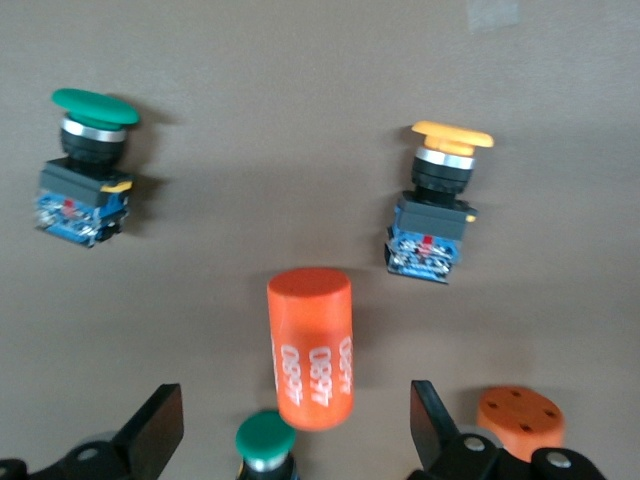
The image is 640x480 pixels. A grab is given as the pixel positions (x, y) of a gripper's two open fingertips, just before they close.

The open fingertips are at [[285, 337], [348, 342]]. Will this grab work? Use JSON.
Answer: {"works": false, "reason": "too_narrow"}

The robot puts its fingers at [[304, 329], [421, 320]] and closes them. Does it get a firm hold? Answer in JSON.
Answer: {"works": false, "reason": "finger_hits_object"}

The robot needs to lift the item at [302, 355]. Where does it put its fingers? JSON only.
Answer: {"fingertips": [[263, 337], [371, 339]]}

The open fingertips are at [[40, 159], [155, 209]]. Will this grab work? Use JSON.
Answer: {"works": true}

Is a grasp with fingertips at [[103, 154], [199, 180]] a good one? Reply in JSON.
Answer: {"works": false, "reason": "finger_hits_object"}

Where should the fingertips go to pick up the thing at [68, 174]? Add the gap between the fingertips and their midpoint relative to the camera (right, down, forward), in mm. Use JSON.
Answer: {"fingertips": [[53, 147], [150, 191]], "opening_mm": 60, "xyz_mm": [-127, -43, 222]}

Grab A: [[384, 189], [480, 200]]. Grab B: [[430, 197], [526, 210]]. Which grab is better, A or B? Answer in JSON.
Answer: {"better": "A", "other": "finger_hits_object"}

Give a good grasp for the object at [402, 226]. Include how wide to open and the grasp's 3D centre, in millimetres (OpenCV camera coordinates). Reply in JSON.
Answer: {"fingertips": [[376, 191], [487, 210]], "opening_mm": 61, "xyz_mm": [59, -24, 210]}

